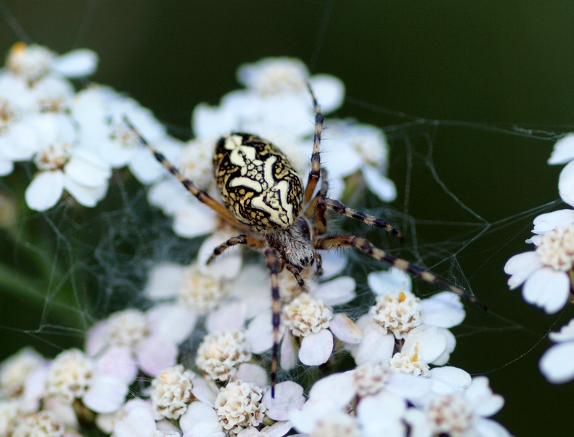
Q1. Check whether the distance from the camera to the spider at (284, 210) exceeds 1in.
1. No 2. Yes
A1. 2.

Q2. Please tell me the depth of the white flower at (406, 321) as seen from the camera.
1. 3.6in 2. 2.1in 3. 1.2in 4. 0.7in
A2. 2.

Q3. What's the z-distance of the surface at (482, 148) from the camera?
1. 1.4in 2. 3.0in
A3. 2.

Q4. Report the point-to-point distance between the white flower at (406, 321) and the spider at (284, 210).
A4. 0.5in

